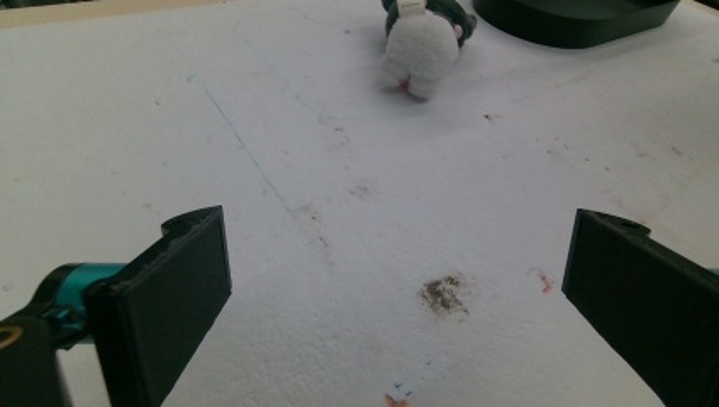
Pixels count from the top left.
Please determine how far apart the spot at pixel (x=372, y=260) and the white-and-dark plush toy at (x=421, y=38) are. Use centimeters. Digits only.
15.5
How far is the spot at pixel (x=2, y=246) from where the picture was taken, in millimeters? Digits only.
166
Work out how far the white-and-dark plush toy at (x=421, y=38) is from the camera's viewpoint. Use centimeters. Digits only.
24.4
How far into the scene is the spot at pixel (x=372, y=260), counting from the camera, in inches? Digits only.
7.3
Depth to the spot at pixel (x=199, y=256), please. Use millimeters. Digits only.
79
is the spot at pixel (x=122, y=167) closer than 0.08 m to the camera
no
